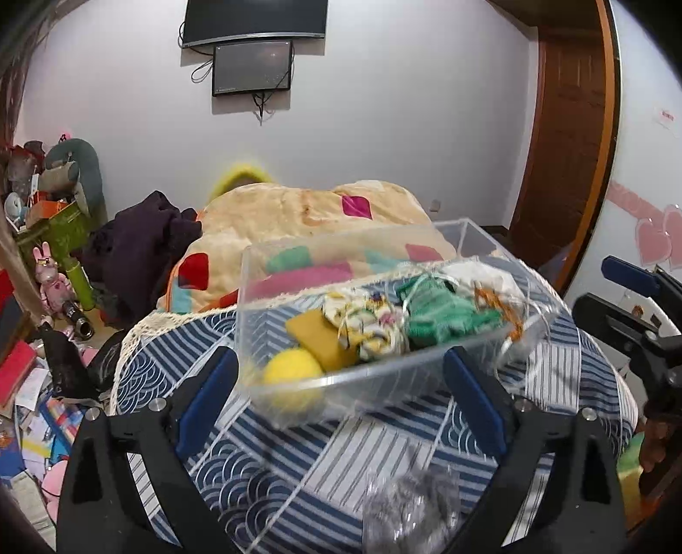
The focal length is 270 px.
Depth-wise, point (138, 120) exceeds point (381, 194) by twelve centimetres.
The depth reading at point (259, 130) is one hundred eighteen centimetres.
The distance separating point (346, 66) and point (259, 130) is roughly fifty-eight centimetres.
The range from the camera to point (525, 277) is twenty centimetres.
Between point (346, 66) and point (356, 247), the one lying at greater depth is point (346, 66).
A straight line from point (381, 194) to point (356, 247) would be fifty-six centimetres long.
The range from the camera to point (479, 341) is fifteen centimetres.
